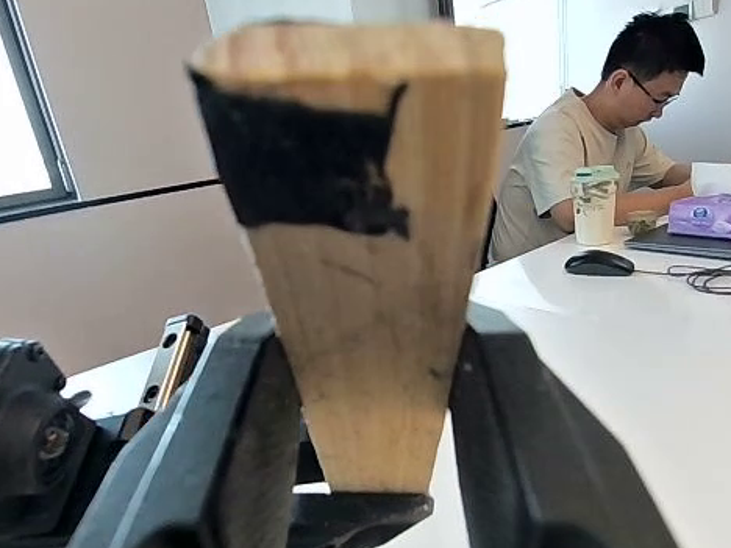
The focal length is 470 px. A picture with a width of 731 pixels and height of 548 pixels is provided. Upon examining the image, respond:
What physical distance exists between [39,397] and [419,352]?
3.91 inches

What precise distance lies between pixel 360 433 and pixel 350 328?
35 millimetres

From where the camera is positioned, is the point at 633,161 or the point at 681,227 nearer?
the point at 681,227

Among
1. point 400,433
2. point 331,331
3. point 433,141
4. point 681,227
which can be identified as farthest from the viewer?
point 681,227

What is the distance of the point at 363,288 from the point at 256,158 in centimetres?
2.3

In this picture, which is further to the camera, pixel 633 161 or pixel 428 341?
pixel 633 161

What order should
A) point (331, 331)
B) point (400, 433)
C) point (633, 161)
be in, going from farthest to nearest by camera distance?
point (633, 161) → point (400, 433) → point (331, 331)

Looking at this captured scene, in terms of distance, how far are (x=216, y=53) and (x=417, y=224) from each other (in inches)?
1.17

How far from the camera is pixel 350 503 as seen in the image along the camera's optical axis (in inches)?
4.72

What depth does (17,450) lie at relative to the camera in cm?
11.1

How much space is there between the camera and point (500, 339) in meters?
0.074

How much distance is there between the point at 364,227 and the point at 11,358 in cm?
10.2

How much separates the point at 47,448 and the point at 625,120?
130.6 centimetres

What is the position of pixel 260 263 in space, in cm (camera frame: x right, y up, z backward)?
(-1.5, 0.1, -6.6)

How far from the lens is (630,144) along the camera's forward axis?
4.031 feet

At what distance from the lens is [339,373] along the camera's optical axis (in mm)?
83

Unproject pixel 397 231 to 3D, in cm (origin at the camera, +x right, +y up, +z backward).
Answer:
(0.4, 0.5, -6.2)

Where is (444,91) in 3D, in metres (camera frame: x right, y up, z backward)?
(0.008, 0.019, -0.050)

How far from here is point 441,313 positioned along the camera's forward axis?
0.070 m

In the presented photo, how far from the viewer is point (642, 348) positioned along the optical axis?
0.536m

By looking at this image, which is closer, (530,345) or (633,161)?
(530,345)

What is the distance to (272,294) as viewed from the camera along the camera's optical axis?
70mm

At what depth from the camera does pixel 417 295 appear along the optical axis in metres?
0.068
